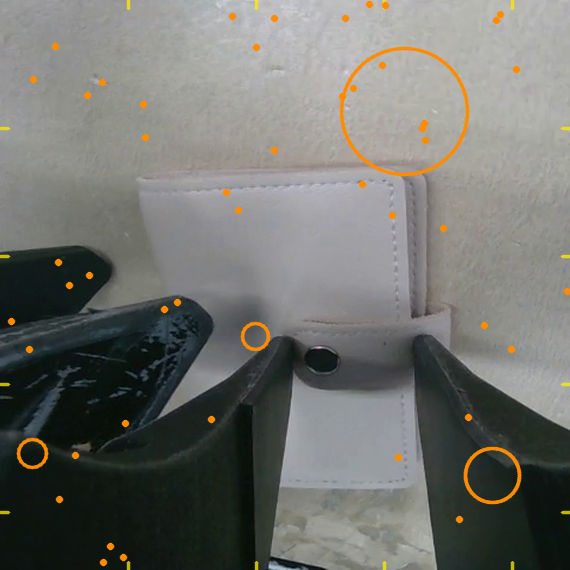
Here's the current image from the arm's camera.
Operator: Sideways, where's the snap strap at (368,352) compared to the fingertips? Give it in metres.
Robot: 0.005 m right
